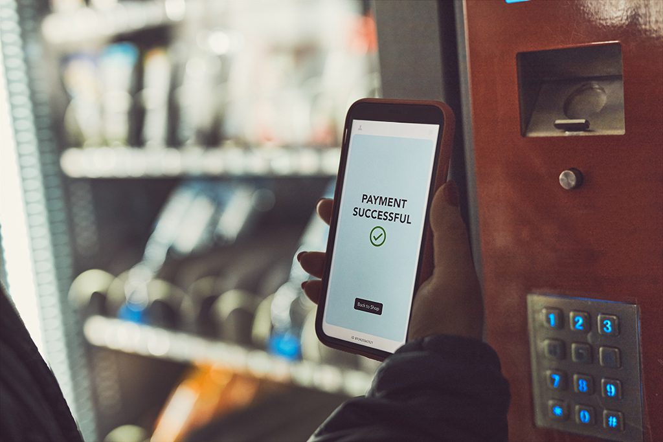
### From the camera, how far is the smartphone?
Roughly 57.3 cm

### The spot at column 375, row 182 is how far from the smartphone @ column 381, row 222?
Roughly 2.3 cm

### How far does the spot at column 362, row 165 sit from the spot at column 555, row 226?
Roughly 11.4 cm

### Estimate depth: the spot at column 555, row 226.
Roughly 55.2 cm

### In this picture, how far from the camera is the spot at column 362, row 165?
Roughly 58.3 cm

